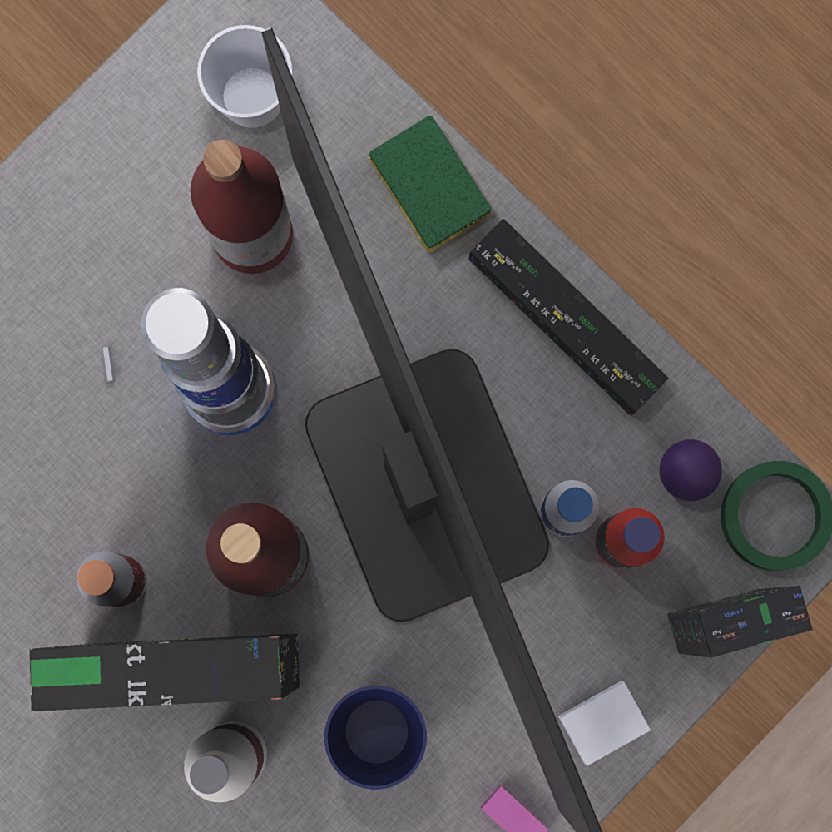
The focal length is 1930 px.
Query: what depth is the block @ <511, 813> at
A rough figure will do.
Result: roughly 1.7 m
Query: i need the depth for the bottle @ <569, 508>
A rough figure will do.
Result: roughly 1.7 m
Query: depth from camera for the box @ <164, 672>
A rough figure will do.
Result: roughly 1.5 m
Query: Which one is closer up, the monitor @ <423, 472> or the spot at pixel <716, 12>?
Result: the monitor @ <423, 472>
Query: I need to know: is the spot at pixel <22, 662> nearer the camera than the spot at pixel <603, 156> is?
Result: yes
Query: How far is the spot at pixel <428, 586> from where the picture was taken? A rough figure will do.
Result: roughly 1.8 m
